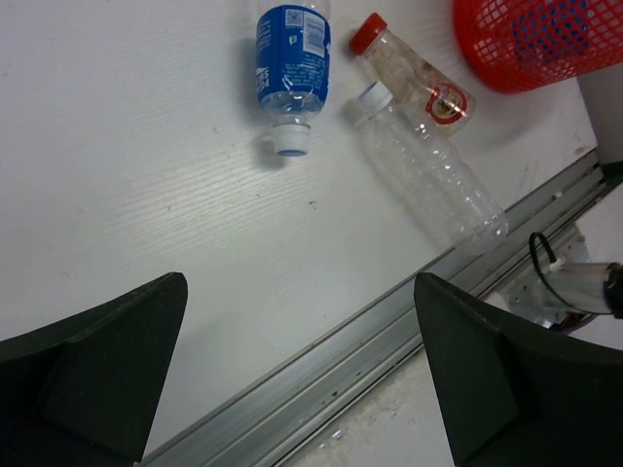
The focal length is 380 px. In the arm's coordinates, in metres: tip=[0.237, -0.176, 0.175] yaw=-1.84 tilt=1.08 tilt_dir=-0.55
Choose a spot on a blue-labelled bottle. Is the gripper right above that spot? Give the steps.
Blue-labelled bottle: pixel (293, 28)
Going straight down, the gripper lands at: (204, 283)
Offset right in the picture ~ 0.048 m
Offset up in the picture ~ 0.197 m
Picture right, in the arm's axes = (cos(yaw), sin(yaw)) = (cos(-1.84), sin(-1.84)) = (-0.266, -0.964)
Picture up, in the arm's axes = (-sin(yaw), cos(yaw)) = (0.964, -0.266)
Move = offset right * picture right + offset up * picture up = 0.048 * (-0.266, -0.964) + 0.197 * (0.964, -0.266) = (0.177, -0.099) m
Target = tip + move = (0.237, -0.176) + (0.177, -0.099) = (0.414, -0.275) m
Distance to move = sqrt(0.177**2 + (-0.099)**2) = 0.203 m
Lined up (within 0.02 m)? 0.203 >= 0.02, so no
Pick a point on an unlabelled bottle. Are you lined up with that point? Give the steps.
Unlabelled bottle: pixel (422, 161)
Going straight down, the gripper lands at: (204, 283)
Offset right in the picture ~ 0.206 m
Offset up in the picture ~ 0.122 m
Picture right, in the arm's axes = (cos(yaw), sin(yaw)) = (cos(-1.84), sin(-1.84)) = (-0.266, -0.964)
Picture up, in the arm's axes = (-sin(yaw), cos(yaw)) = (0.964, -0.266)
Move = offset right * picture right + offset up * picture up = 0.206 * (-0.266, -0.964) + 0.122 * (0.964, -0.266) = (0.063, -0.231) m
Target = tip + move = (0.237, -0.176) + (0.063, -0.231) = (0.300, -0.407) m
Distance to move = sqrt(0.063**2 + (-0.231)**2) = 0.239 m
Lined up (within 0.02 m)? 0.239 >= 0.02, so no
